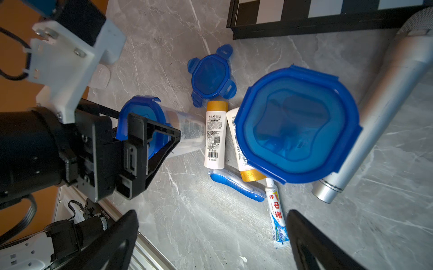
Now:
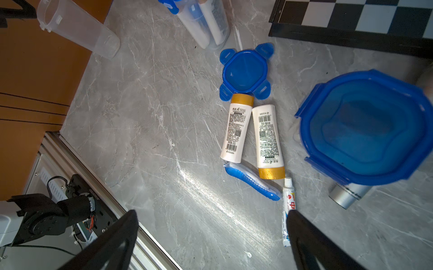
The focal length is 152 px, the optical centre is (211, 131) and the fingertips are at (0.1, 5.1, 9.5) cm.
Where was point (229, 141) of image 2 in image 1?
[210, 149]
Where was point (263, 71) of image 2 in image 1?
[225, 71]
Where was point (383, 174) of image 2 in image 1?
[314, 169]
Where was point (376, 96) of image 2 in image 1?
[297, 91]
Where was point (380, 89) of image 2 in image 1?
[300, 83]
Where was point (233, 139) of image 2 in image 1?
[214, 146]
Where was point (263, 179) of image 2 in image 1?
[245, 181]
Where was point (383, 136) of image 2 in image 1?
[310, 129]
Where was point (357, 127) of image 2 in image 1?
[284, 126]
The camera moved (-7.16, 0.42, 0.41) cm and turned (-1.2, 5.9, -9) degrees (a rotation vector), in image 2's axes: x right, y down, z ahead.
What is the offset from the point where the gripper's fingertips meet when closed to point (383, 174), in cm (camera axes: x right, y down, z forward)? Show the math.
In image 1: (314, 169)
Lens distortion: small
Corrected for the turn = (314, 169) rotated by (1.2, -5.9, 9) degrees = (286, 177)
Parallax in x = 286 - 383 = -97 px
Pixels from centre = 286 - 211 = 75 px
Depth = (focal length × move right - pixels from centre × move ahead) / parallax = (152 × (-7.16) - 75 × 0.41) / (-97) = (-1088.32 - 30.75) / (-97) = -1119.07 / (-97) = 11.5 cm
Right of the camera ≈ 13.0 cm
Down from the camera ≈ 3.0 cm
Offset = (right, down, depth) - fingertips = (13.0, 3.0, 11.5) - (0.1, 5.1, 9.5) = (12.9, -2.1, 2.0) cm
Would closing now pinch that exact spot? no
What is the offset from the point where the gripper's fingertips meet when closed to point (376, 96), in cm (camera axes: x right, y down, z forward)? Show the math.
In image 1: (297, 91)
Lens distortion: small
Corrected for the turn = (297, 91) rotated by (1.2, -5.9, 9) degrees = (283, 102)
Parallax in x = 283 - 376 = -93 px
Pixels from centre = 283 - 211 = 72 px
Depth = (focal length × move right - pixels from centre × move ahead) / parallax = (152 × (-7.16) - 72 × 0.41) / (-93) = (-1088.32 - 29.52) / (-93) = -1117.84 / (-93) = 12.0 cm
Right of the camera ≈ 13.0 cm
Down from the camera ≈ -2.6 cm
Offset = (right, down, depth) - fingertips = (13.0, -2.6, 12.0) - (0.1, 5.1, 9.5) = (12.9, -7.7, 2.5) cm
Would closing now pinch that exact spot? no
